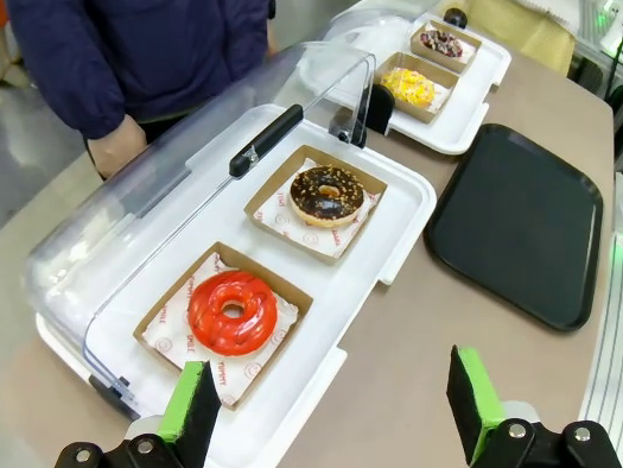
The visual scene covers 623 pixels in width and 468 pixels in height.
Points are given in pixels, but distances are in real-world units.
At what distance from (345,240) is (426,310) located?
0.129 meters

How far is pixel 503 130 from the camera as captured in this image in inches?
27.62

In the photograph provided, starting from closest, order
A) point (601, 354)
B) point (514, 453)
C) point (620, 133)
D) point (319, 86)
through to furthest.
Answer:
point (514, 453)
point (319, 86)
point (601, 354)
point (620, 133)

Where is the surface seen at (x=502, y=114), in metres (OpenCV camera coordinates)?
(0.366, -0.227, 0.747)

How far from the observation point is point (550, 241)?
57.9 cm

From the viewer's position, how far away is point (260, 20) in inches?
25.81

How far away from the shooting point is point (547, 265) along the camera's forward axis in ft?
1.810

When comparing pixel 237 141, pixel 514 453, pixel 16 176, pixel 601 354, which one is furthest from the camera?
pixel 16 176

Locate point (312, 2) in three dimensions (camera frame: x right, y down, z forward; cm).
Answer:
(0.7, -69.3, 116.6)

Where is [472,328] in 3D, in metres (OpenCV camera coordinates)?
(0.193, 0.112, 0.482)

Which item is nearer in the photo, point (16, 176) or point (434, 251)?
point (434, 251)

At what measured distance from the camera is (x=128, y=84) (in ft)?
1.969

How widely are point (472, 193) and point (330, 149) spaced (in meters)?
0.223

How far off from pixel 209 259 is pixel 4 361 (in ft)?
4.045

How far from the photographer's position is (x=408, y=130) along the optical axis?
641 millimetres

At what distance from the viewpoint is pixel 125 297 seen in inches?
17.68

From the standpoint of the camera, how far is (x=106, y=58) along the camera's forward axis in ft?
1.834

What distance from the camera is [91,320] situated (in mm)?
270

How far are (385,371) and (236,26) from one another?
0.555 m

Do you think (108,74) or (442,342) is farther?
(108,74)

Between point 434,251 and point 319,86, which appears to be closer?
point 319,86

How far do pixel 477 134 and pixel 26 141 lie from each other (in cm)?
199.1

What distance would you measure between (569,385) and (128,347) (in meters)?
0.522
